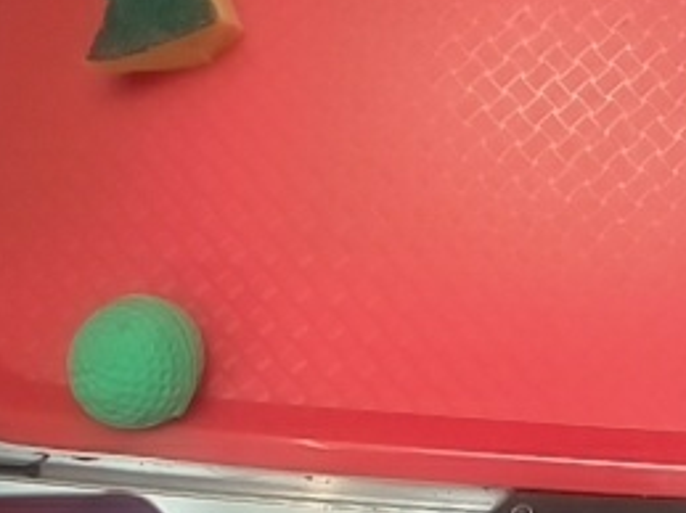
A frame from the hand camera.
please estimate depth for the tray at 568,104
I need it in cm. Estimated at 28.6 cm.
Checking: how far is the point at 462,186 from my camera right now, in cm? Its depth is about 29.1 cm.
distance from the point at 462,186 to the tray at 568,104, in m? Best guess: 0.045 m.
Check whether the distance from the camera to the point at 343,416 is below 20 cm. No
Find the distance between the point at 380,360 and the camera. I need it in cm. Its depth is about 29.4 cm.
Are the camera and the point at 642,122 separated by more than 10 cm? Yes
